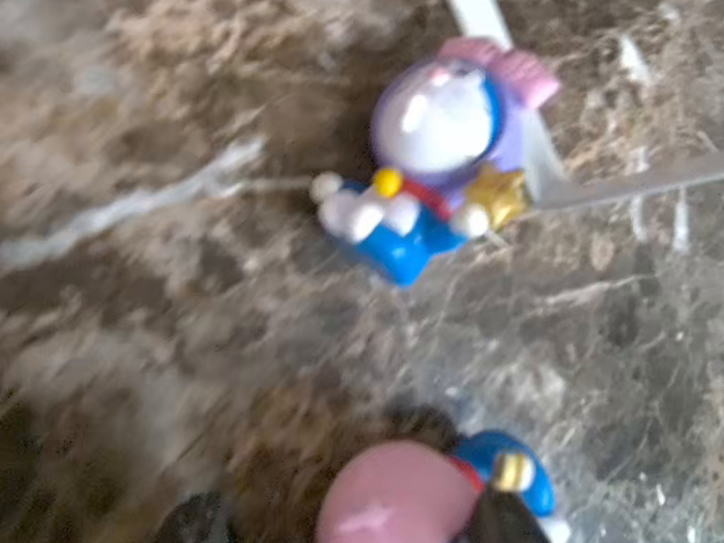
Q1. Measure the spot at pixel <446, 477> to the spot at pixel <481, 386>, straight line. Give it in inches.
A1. I'd say 1.4 inches.

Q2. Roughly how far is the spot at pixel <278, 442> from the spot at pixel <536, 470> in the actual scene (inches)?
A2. I get 1.9 inches.

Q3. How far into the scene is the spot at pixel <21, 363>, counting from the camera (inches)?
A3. Around 3.9 inches.

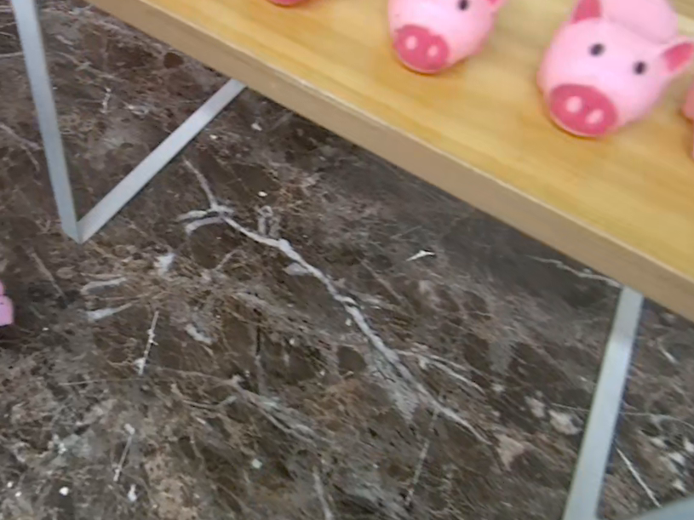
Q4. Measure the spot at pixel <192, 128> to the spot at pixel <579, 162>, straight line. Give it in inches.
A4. I'd say 10.4 inches.

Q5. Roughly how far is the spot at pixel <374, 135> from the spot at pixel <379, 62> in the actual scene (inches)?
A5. I get 1.0 inches.

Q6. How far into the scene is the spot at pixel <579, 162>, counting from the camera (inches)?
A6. Around 6.8 inches.

